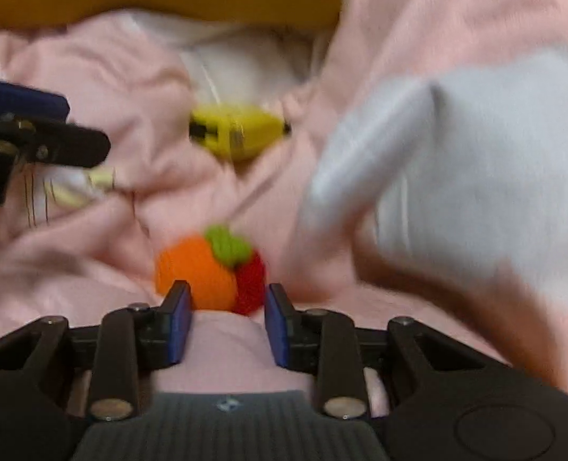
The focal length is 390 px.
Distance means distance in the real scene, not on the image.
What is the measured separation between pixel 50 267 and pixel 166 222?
7.0 centimetres

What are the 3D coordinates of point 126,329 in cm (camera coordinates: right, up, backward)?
(-3.4, -2.2, -8.0)

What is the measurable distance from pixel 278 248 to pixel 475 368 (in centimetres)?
13.5

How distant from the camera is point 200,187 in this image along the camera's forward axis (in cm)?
22.5

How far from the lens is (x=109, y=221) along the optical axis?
0.209 meters

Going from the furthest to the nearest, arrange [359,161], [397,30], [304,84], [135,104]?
[304,84] → [135,104] → [397,30] → [359,161]

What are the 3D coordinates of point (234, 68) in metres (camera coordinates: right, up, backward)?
(-0.033, 0.114, -0.263)

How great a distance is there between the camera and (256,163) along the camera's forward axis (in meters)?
0.233

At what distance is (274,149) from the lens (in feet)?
0.779

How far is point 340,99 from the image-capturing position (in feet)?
0.671

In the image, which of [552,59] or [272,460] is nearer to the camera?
[272,460]

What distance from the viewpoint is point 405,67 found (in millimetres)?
157

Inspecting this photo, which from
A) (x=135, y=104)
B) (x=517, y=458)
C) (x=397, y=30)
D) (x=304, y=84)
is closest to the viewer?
(x=517, y=458)

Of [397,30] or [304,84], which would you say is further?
[304,84]

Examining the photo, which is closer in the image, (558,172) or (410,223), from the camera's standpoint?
(558,172)

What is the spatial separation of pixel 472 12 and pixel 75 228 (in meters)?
0.236

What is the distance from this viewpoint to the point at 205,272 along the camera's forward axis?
18.2 cm

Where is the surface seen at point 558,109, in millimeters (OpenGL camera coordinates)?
(87, 35, -99)

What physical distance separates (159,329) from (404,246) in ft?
0.284

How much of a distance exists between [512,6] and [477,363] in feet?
0.535

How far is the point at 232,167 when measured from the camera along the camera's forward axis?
0.230 meters

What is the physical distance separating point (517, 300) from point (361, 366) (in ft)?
0.175

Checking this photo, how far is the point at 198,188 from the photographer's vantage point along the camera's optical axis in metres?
0.225
